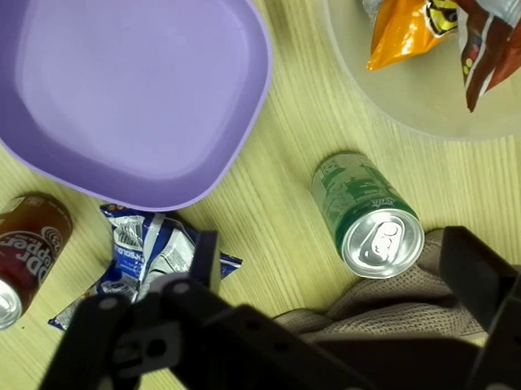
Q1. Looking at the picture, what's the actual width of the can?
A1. 5.4 centimetres

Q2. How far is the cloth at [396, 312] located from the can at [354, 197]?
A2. 14.7 centimetres

